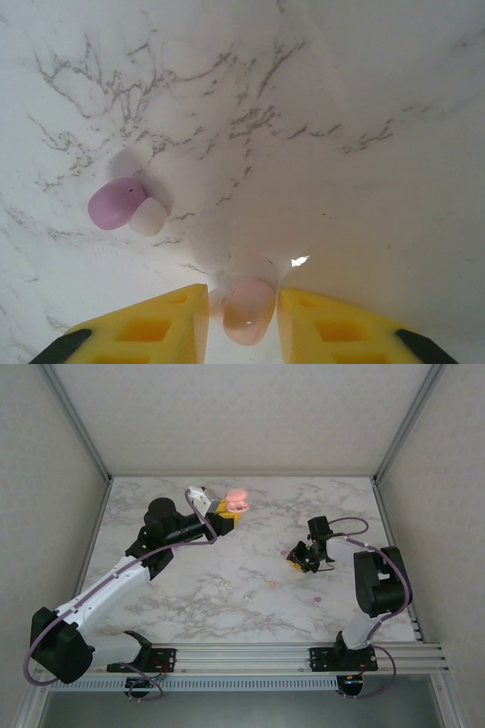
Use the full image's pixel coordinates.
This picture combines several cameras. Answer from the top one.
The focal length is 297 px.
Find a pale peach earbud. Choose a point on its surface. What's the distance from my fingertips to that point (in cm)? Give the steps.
Where the fingertips would meet: at (246, 294), depth: about 9.4 cm
Pale peach earbud: at (248, 309), depth: about 8.7 cm
Ahead = object depth - fingertip depth = 8.7 - 9.4 = -0.7 cm
Right of the fingertips: about 0.1 cm
Down from the fingertips: about 0.2 cm
Distance = sqrt(ahead^2 + right^2 + down^2) = sqrt((-0.7)^2 + 0.1^2 + 0.2^2) = 0.7 cm
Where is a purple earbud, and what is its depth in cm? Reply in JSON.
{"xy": [115, 202], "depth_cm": 9.1}
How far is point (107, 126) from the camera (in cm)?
9.7
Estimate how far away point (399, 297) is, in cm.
7.3
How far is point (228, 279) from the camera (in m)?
0.099
